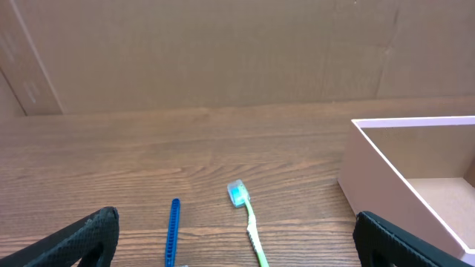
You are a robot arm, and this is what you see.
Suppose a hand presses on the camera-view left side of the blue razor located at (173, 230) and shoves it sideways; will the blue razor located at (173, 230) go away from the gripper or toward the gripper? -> Toward the gripper.
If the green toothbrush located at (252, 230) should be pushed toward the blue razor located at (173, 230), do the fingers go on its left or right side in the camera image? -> Right.
